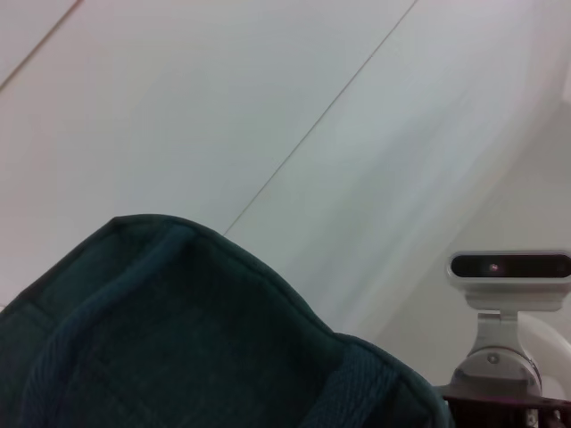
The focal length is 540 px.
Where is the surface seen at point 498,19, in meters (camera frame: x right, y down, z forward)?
(0.377, -0.341, 0.949)

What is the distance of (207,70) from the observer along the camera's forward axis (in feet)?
1.771

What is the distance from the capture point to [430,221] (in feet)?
4.488

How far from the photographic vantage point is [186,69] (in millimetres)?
521

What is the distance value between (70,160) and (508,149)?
1294 mm

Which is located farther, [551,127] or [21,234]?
[551,127]

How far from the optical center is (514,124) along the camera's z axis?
54.66 inches

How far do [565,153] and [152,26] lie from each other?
148.8cm

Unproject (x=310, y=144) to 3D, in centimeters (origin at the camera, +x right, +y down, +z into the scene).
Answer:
(4.2, -10.1, 75.5)

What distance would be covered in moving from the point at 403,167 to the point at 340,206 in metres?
0.179

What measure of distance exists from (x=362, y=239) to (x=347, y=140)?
0.335 metres

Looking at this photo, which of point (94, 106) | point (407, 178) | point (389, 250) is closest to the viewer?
point (94, 106)

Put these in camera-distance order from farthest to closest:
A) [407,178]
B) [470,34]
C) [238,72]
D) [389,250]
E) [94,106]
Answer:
[389,250]
[407,178]
[470,34]
[238,72]
[94,106]

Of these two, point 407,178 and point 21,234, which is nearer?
point 21,234

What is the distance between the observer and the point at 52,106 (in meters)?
0.445

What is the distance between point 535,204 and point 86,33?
1.484 metres

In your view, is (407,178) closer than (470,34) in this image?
No

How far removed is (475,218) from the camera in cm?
164.3

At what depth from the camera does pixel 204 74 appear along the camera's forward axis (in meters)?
0.540

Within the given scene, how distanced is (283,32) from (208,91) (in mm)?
107

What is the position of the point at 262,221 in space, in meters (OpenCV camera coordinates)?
(-0.025, 0.008, 0.787)

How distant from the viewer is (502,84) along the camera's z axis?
1.156 meters

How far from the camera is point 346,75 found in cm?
71.9
